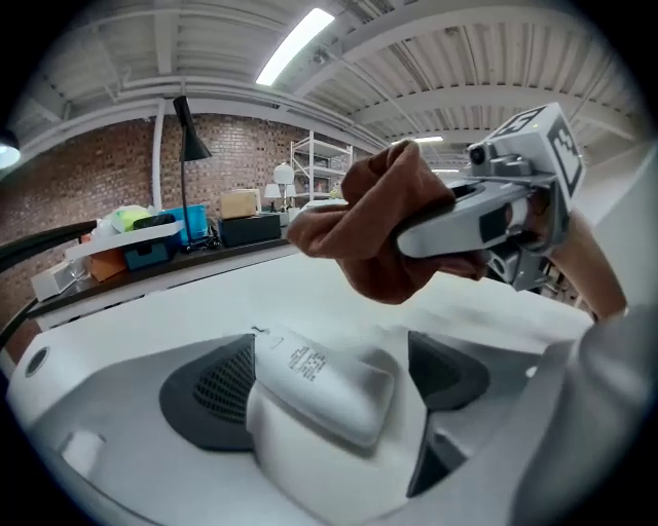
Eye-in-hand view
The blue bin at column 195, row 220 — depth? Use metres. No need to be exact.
0.55 m

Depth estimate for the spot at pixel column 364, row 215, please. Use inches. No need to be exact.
4 in

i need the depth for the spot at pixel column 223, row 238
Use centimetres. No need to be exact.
45 cm

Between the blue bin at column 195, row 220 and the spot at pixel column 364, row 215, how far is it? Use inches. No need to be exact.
31 in

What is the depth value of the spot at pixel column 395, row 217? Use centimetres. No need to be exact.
10 cm

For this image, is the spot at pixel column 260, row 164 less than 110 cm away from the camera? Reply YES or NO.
NO

